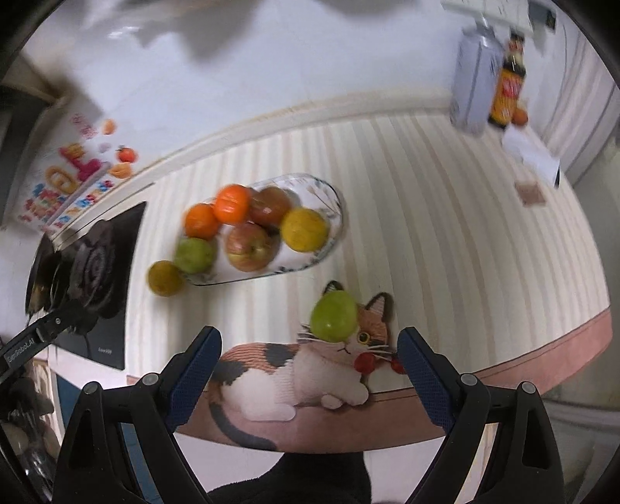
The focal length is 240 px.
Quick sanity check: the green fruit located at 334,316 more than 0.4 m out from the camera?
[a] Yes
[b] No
b

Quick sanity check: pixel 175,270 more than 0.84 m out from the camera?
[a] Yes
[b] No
b

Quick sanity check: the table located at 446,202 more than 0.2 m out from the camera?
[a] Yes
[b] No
a

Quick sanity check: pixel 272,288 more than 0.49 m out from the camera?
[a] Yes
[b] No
b

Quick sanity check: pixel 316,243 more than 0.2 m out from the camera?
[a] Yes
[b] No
a

